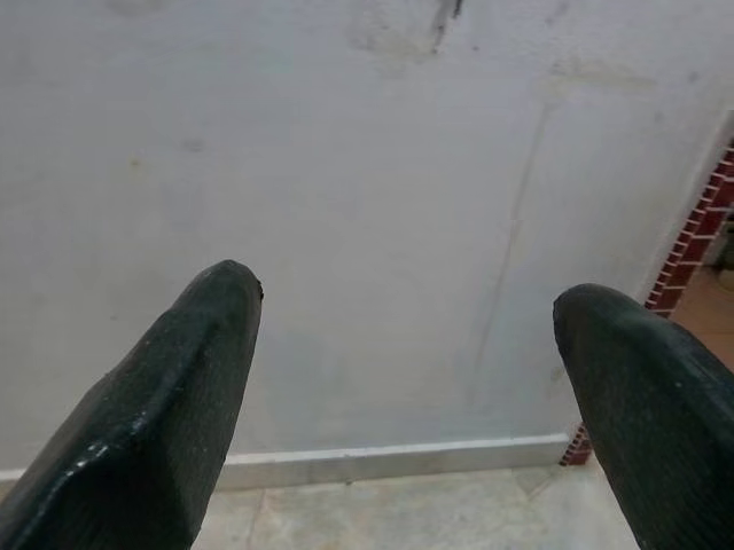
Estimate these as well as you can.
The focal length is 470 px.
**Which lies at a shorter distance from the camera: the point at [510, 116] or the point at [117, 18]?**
point at [117, 18]

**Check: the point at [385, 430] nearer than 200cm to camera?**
yes

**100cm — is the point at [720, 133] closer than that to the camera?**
yes

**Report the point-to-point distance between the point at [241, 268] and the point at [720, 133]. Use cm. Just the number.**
87.3

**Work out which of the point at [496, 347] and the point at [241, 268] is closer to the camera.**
point at [241, 268]

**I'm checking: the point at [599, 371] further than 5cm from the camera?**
yes

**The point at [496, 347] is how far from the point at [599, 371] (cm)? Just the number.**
81.9

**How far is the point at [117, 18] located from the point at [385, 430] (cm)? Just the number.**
79.6

